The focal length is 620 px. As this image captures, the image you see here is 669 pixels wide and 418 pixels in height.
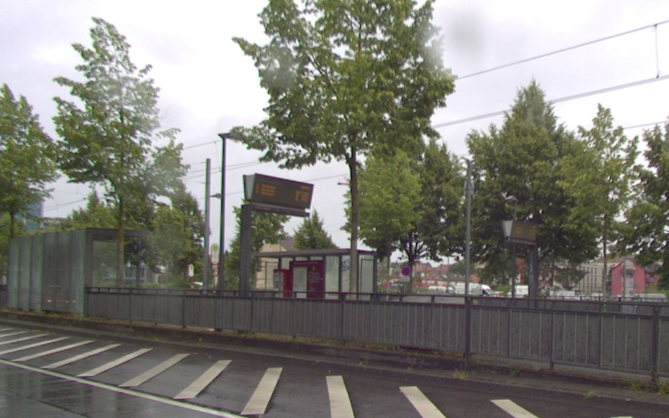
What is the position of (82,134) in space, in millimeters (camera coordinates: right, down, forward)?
(-6728, -1891, 18364)

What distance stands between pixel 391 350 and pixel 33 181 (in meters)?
21.2

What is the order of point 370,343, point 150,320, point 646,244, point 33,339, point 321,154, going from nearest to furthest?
point 370,343
point 321,154
point 150,320
point 33,339
point 646,244

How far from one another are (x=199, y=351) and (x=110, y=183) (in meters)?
7.92

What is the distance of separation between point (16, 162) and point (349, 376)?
20.2 metres

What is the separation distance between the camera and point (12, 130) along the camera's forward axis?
2637 centimetres

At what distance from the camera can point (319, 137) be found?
1087 centimetres

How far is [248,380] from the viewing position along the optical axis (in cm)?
1329

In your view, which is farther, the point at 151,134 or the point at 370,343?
the point at 151,134

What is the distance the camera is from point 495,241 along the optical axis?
3443 centimetres

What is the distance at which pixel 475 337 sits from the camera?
8955mm

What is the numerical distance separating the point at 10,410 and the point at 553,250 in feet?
101

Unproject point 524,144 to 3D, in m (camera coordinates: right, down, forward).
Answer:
(10.22, -3.40, 32.71)

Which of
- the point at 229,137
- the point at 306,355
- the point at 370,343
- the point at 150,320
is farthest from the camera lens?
the point at 150,320

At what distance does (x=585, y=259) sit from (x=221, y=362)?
26.9m

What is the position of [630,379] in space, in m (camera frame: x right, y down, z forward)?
(3.67, 2.04, 7.14)

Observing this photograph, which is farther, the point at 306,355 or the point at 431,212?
the point at 431,212

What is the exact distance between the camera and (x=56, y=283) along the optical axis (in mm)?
21687

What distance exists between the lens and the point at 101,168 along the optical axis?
18.3 m

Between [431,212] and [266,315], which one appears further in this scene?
[431,212]

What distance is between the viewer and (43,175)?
2678 cm

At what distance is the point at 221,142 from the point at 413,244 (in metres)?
27.7

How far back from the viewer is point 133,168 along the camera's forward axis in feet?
63.0
